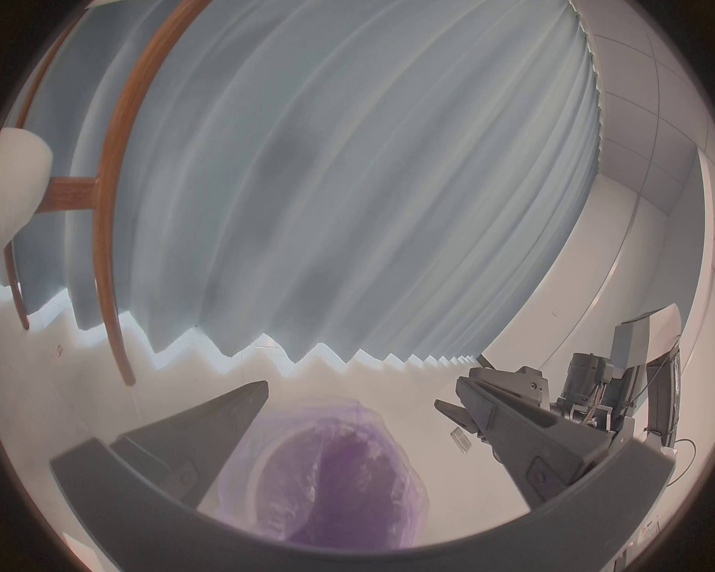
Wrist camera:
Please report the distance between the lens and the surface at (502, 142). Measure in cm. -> 43.1 centimeters from the camera.
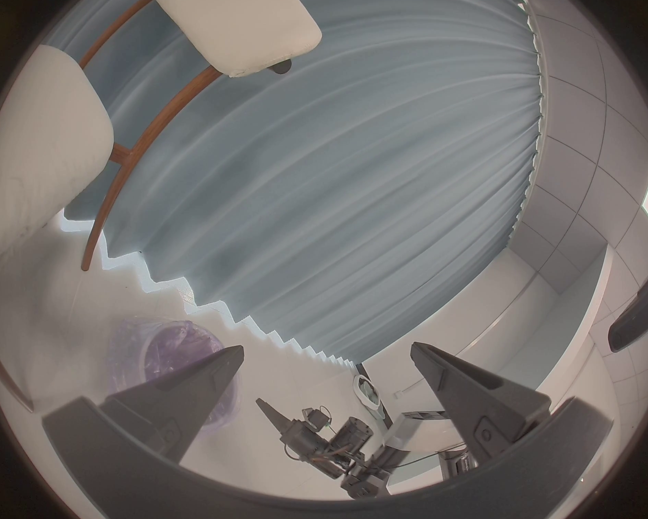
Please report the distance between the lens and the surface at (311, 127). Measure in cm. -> 41.3 centimeters from the camera.
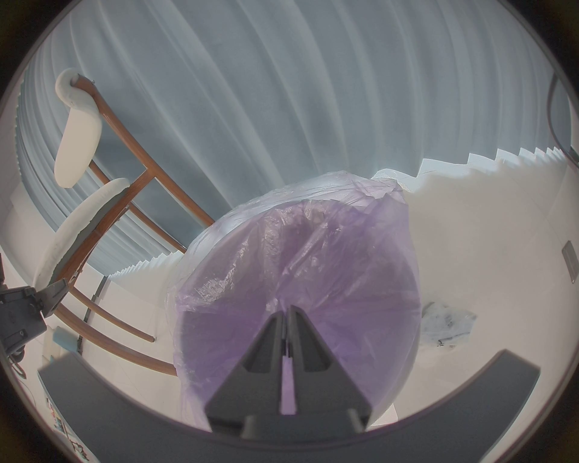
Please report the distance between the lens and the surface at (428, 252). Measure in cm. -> 27.4 centimeters from the camera.
